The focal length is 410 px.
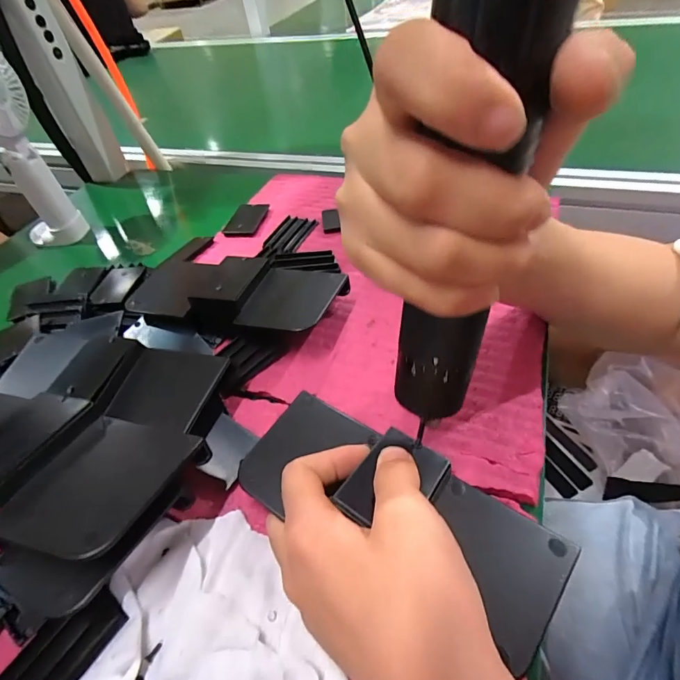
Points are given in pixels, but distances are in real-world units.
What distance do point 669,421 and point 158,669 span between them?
79.8 cm

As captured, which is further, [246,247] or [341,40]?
[341,40]

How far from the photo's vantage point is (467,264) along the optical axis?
0.130 metres

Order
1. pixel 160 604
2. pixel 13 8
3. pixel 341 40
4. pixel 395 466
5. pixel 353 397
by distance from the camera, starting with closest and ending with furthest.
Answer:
pixel 395 466 → pixel 160 604 → pixel 353 397 → pixel 13 8 → pixel 341 40

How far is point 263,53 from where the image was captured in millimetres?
1067

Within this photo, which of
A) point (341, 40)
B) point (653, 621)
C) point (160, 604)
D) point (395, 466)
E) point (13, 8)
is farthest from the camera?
point (341, 40)

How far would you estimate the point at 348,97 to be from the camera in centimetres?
120.6

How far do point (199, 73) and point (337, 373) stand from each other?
3.925ft

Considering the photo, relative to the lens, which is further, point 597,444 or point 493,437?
point 597,444

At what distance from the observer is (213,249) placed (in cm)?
41.7

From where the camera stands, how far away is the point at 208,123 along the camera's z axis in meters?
1.308

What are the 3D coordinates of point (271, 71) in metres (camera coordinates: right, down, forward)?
(-0.187, -0.735, 1.128)

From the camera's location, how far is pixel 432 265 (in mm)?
131

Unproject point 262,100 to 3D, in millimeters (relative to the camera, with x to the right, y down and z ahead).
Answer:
(-231, -714, 1229)

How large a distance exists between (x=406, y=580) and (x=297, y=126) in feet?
4.638

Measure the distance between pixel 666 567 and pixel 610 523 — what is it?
0.059 meters

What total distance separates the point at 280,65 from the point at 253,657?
1.274 metres

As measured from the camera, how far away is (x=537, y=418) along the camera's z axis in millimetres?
251

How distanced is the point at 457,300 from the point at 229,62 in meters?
1.257

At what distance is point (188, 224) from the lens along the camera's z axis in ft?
1.543

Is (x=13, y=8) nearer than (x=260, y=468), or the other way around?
(x=260, y=468)

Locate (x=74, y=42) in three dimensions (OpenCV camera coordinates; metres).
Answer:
(-0.313, -0.350, 0.486)

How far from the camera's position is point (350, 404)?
0.904ft
